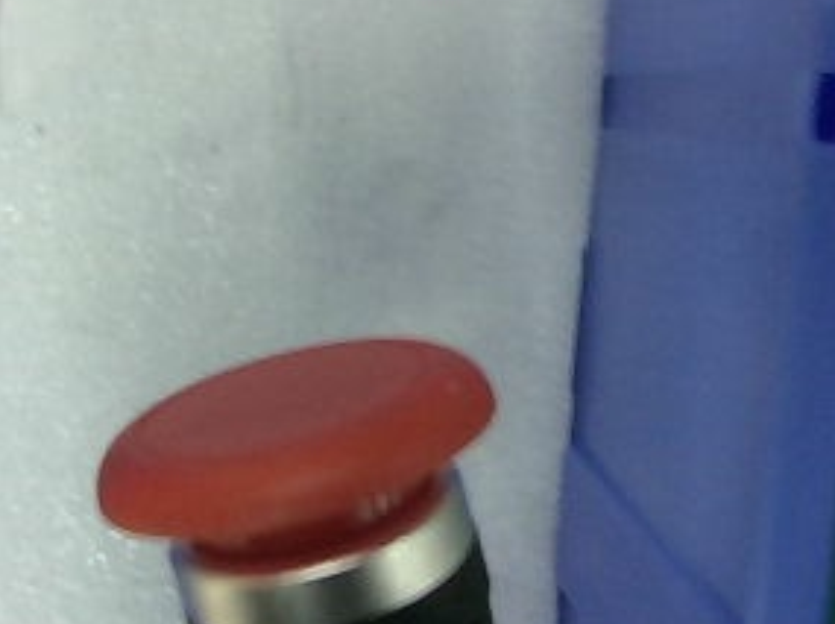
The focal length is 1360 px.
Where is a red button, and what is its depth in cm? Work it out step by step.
Pixel: (306, 452)
Edge pixels: (101, 506), (493, 408)
Apparent span = √((493 − 101)² + (506 − 408)²) = 404 px
Actual span ≈ 4.4 cm
Depth = focal length × actual span ÷ apparent span = 1360 × 4.4 ÷ 404 = 14.8 cm
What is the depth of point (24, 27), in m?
0.294
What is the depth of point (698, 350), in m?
0.233
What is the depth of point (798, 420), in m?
0.196
